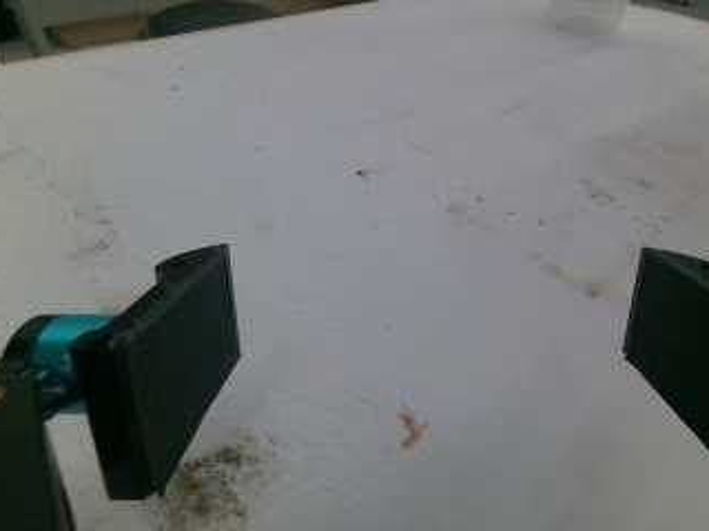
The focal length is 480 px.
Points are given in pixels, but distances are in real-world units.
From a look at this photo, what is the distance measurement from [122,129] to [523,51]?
0.340m

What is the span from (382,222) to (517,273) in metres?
0.060

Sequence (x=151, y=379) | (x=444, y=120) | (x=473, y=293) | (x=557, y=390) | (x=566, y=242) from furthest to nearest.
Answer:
(x=444, y=120) → (x=566, y=242) → (x=473, y=293) → (x=557, y=390) → (x=151, y=379)

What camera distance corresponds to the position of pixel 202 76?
1.101 feet

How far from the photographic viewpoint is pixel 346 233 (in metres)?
0.198

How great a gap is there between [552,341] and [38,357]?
0.138 metres

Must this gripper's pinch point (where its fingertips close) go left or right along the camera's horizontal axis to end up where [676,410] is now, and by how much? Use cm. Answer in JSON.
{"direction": "right", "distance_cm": 4.2}

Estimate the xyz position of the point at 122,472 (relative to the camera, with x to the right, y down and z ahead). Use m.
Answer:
(-0.031, 0.028, 0.066)

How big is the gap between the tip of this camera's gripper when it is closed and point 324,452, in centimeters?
5.0

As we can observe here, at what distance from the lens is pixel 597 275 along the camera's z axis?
181mm

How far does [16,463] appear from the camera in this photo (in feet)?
0.159

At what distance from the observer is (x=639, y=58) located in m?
0.412

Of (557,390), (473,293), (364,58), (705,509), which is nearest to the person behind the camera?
(705,509)

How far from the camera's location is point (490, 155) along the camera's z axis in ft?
0.848

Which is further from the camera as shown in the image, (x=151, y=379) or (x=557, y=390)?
(x=557, y=390)

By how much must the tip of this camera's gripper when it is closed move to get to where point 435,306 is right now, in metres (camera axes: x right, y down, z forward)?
(0.010, 0.008, 0.054)

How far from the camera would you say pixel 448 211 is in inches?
8.41

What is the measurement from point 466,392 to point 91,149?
219mm

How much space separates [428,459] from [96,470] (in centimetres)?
7.6

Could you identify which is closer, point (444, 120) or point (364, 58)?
point (444, 120)

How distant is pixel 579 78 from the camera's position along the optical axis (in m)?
0.372

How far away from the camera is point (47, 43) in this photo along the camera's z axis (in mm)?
1517

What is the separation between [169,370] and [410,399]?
0.081m

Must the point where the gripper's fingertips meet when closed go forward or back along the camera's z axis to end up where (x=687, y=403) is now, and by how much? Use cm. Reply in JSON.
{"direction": "back", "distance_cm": 3.0}

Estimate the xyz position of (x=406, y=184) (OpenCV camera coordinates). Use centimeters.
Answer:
(2.6, -3.9, 23.1)

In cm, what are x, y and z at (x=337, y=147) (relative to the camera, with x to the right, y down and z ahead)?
(-0.8, -6.4, 25.9)

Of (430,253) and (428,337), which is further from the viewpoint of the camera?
(430,253)
